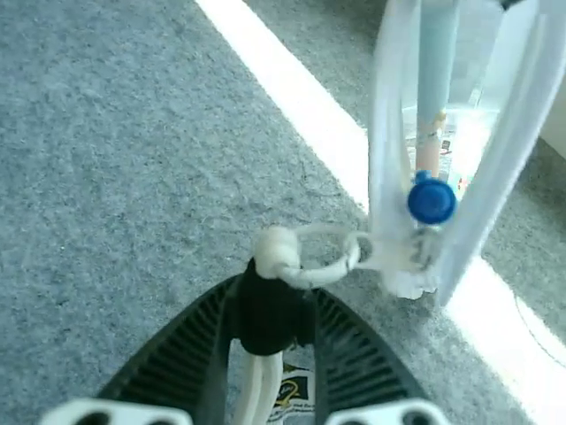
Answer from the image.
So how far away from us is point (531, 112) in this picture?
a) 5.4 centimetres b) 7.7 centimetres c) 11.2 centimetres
c)
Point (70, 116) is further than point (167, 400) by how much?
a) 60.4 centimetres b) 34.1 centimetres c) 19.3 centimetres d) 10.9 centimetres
c)
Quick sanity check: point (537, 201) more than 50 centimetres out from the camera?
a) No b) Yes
a)
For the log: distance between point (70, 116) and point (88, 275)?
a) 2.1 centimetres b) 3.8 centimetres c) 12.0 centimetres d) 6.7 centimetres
c)
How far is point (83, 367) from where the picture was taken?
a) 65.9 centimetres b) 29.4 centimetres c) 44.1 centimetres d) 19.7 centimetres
d)
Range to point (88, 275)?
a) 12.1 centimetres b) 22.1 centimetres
b)
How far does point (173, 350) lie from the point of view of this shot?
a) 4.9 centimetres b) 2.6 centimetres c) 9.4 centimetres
c)
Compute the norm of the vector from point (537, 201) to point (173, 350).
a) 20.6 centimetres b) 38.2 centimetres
b)
